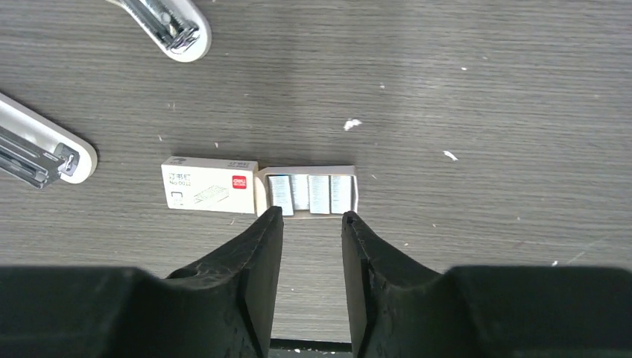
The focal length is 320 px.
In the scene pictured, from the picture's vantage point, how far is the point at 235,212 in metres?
0.22

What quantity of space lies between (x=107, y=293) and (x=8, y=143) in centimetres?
20.3

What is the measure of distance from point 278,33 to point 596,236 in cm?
25.0

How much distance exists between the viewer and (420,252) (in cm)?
23.1

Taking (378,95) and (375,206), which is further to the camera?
(375,206)

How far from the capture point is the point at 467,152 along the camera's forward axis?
19.7cm

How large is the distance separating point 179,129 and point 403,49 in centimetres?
13.7

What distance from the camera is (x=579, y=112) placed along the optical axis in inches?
7.27

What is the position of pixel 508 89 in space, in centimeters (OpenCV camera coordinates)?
(10.7, -5.1, 18.0)

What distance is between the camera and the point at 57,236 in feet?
0.76

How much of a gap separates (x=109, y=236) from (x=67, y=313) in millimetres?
237

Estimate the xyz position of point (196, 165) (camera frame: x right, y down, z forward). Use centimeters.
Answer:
(-7.1, -0.8, 18.9)

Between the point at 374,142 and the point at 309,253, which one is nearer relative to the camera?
the point at 374,142

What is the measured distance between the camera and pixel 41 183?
0.583 feet

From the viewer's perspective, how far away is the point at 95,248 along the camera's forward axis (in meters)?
0.23

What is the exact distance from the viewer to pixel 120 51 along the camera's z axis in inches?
6.87

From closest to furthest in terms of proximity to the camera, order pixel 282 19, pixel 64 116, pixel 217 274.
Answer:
pixel 217 274 < pixel 282 19 < pixel 64 116
